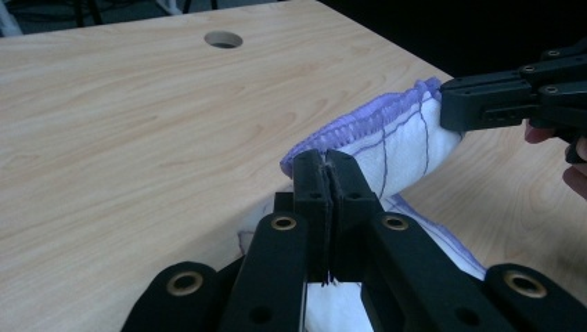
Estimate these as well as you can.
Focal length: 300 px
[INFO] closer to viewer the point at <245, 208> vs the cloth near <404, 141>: the cloth near <404, 141>
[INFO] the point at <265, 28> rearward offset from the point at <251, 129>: 0.154 m
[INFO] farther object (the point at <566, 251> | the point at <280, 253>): the point at <566, 251>
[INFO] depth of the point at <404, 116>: 0.154 m
